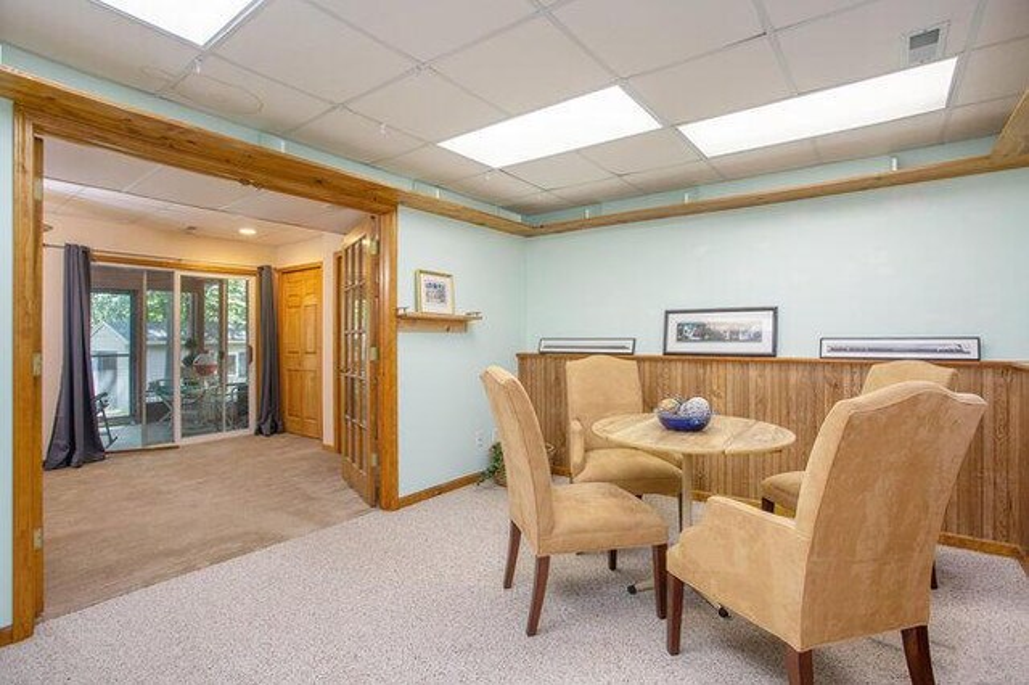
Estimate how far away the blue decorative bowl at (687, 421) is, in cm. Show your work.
Edges: (657, 418), (710, 421)
Real size ≈ 25.0 cm
Size in pixels = √((710 − 657)² + (421 − 418)²) = 53 px
Focal length ≈ 500 px
Distance from the camera = focal length × real size / size in pixels = 500 × 25.0 / 53 = 235.8 cm
